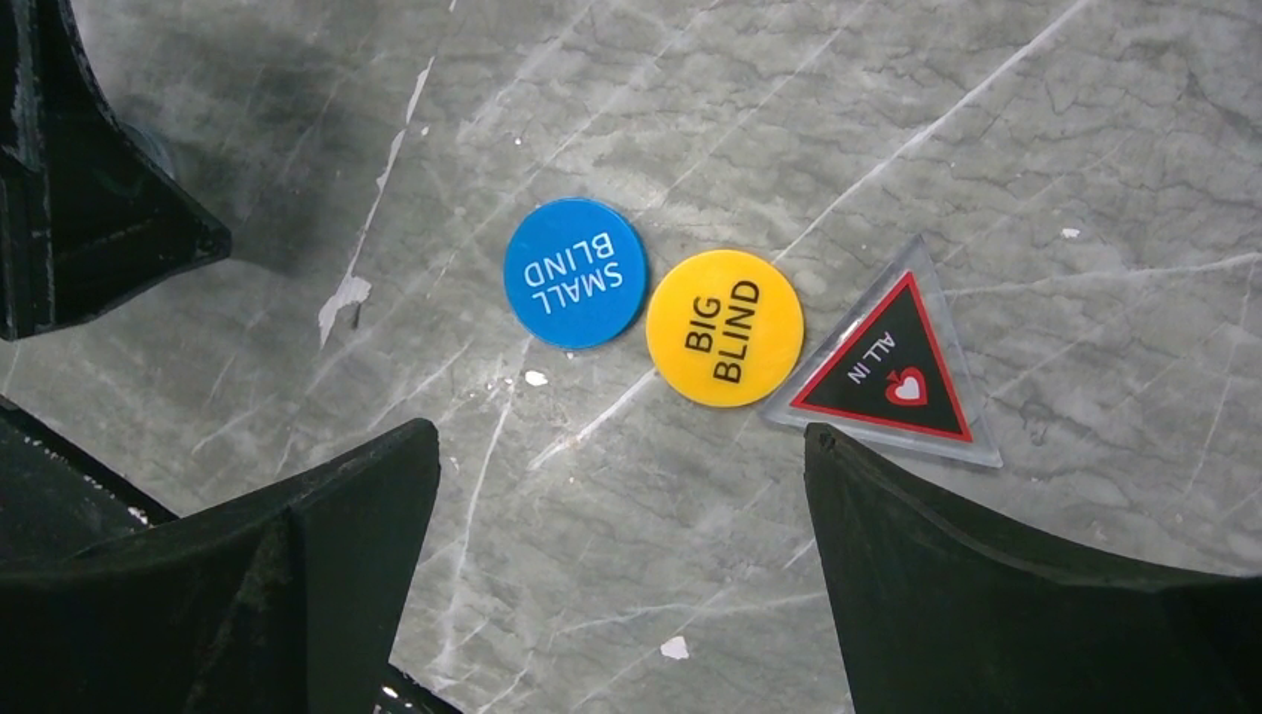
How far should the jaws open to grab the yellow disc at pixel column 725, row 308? roughly 49 millimeters
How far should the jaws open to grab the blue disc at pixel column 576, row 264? roughly 50 millimeters
